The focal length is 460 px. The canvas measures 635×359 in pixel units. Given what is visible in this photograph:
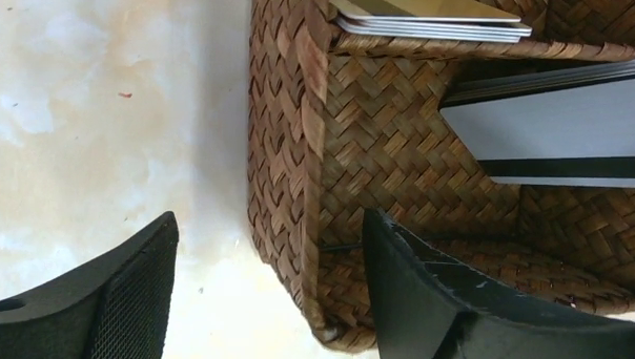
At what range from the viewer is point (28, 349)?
0.178 feet

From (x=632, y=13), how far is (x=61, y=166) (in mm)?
245

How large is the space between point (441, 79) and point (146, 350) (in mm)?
178

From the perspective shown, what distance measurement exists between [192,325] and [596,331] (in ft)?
0.62

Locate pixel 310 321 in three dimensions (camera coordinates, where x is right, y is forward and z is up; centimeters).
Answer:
(-0.2, 13.8, -4.3)

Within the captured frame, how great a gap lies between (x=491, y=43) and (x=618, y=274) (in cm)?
13.2

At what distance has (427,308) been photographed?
0.295 feet

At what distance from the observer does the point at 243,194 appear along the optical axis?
0.20m

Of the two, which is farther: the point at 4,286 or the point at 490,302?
the point at 4,286

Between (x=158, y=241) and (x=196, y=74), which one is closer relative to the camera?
(x=158, y=241)

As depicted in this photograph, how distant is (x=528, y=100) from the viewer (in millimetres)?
189

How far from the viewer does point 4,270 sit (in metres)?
0.17

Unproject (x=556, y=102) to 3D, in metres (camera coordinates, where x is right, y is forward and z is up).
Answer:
(0.091, 0.181, 0.030)

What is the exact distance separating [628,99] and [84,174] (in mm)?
201

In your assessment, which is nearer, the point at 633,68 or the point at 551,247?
the point at 633,68

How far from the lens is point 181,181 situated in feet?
0.62

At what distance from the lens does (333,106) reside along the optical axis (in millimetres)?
208

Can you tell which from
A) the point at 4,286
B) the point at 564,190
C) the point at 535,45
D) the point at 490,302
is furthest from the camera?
the point at 564,190

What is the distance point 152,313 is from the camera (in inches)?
4.43

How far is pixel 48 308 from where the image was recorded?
0.07 m

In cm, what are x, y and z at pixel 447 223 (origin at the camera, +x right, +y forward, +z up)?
(6.6, 24.4, -2.2)

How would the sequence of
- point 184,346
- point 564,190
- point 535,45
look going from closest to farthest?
point 535,45 < point 184,346 < point 564,190

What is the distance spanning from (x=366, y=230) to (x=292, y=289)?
3.2cm
